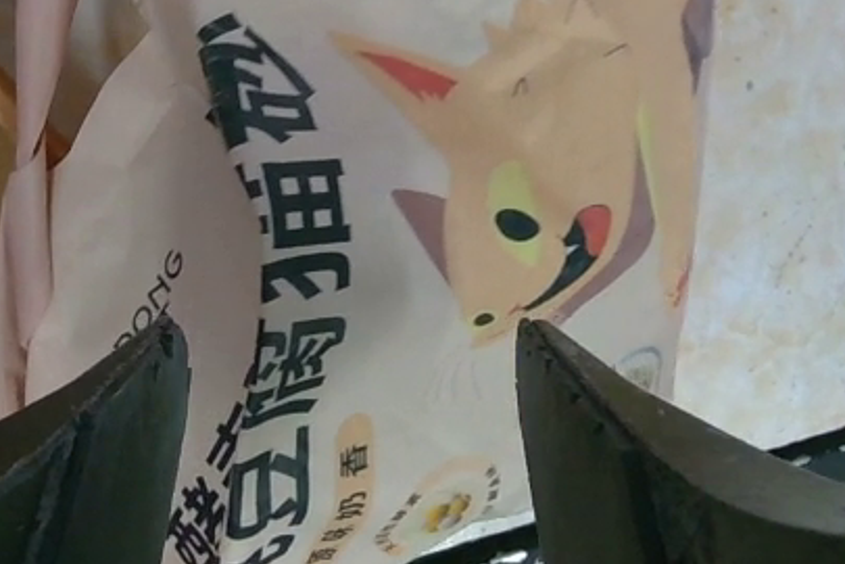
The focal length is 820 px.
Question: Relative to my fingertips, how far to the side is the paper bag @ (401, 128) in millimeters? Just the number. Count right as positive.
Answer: 10

